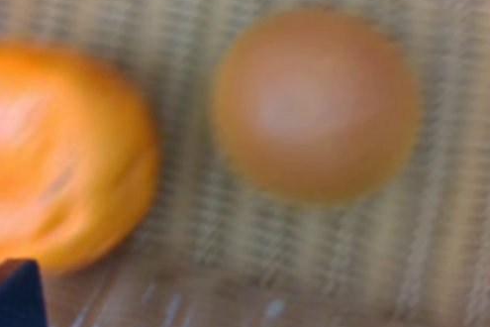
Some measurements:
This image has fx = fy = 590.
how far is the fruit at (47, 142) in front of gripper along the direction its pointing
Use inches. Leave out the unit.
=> 2
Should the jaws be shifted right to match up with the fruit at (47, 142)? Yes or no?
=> no
